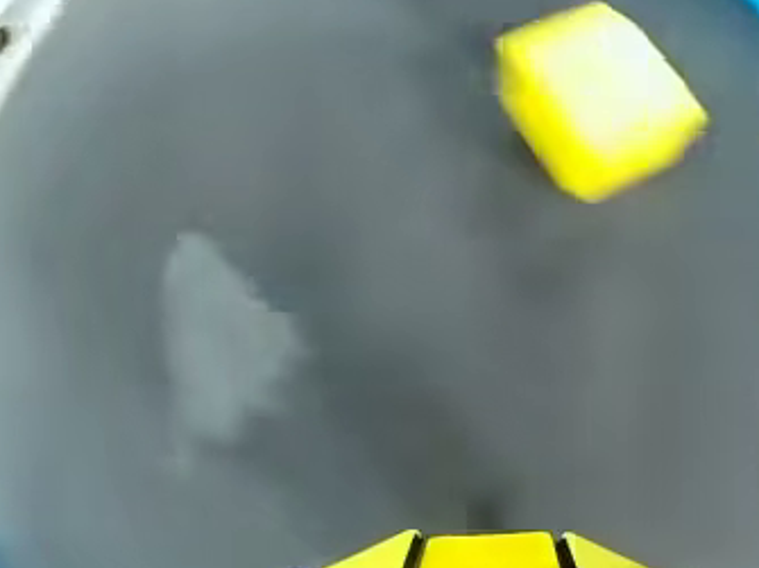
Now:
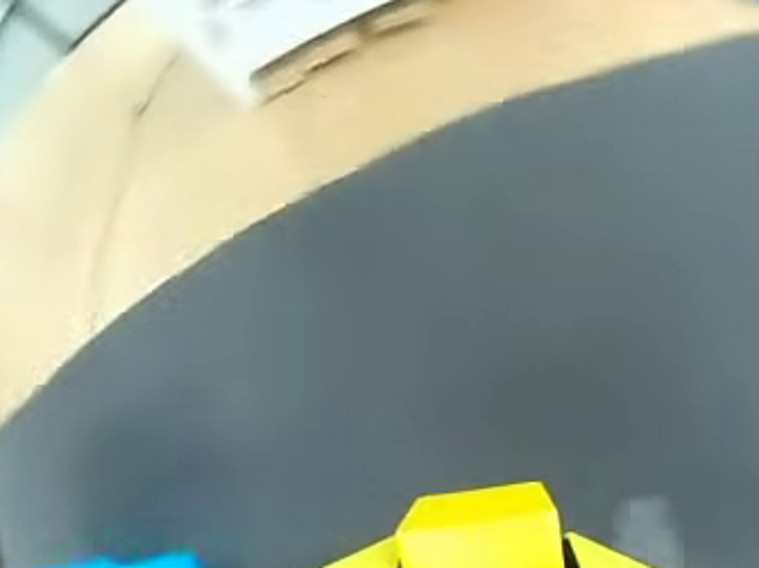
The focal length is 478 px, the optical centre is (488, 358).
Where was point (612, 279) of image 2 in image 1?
[138, 47]
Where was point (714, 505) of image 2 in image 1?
[288, 198]
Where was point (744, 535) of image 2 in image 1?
[358, 220]
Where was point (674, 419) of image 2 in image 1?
[205, 126]
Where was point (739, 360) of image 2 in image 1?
[282, 22]
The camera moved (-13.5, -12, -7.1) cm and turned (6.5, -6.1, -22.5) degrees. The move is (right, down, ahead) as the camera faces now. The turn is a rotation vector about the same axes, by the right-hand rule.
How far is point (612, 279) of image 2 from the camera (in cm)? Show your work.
Match in image 1: (138, 47)
Lens distortion: too large to triangulate
Estimated depth ≈ 22.6 cm
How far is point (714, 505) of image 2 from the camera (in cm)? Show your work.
Match in image 1: (288, 198)
Lens distortion: too large to triangulate
Estimated depth ≈ 20.5 cm
